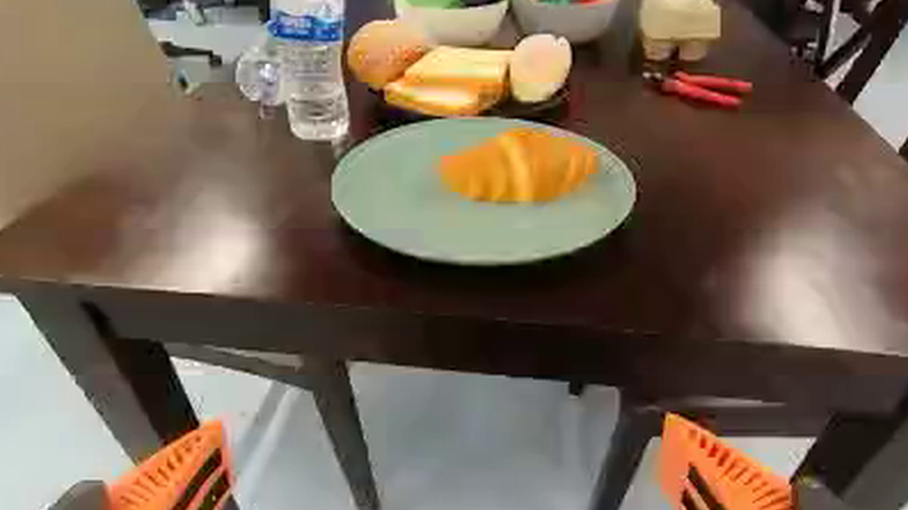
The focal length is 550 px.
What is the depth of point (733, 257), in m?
0.403
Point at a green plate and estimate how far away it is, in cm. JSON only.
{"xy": [401, 204], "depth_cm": 44.9}
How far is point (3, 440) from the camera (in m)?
1.133
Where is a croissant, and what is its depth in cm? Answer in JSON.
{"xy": [518, 168], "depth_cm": 44.2}
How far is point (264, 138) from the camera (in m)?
0.567
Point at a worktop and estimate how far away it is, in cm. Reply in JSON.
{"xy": [790, 209], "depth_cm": 45.2}
